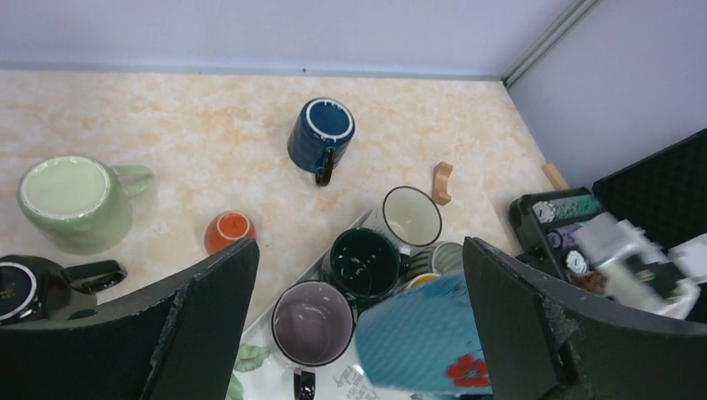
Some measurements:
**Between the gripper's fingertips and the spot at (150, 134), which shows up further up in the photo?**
The spot at (150, 134).

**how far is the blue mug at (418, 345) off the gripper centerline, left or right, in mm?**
38 millimetres right.

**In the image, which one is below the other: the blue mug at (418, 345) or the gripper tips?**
The blue mug at (418, 345).

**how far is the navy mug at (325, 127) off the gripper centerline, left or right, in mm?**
49 millimetres left.

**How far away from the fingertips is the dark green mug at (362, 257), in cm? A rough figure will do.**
Roughly 34 centimetres.

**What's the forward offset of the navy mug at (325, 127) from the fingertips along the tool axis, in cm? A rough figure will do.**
Roughly 33 centimetres.

